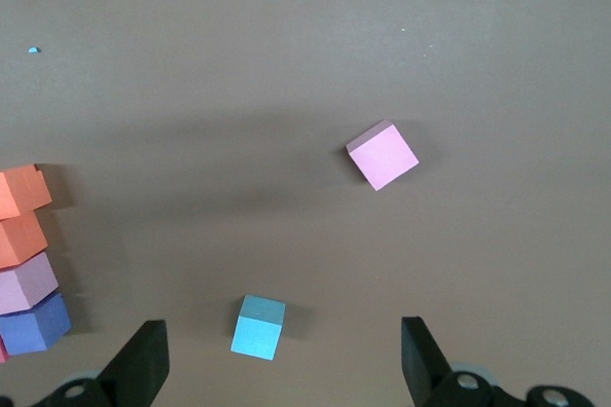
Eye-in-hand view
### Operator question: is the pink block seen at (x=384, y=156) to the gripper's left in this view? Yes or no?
no

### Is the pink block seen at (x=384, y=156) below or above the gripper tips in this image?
above

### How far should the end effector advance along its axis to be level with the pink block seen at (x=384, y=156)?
13 inches

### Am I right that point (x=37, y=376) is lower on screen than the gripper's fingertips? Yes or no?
yes

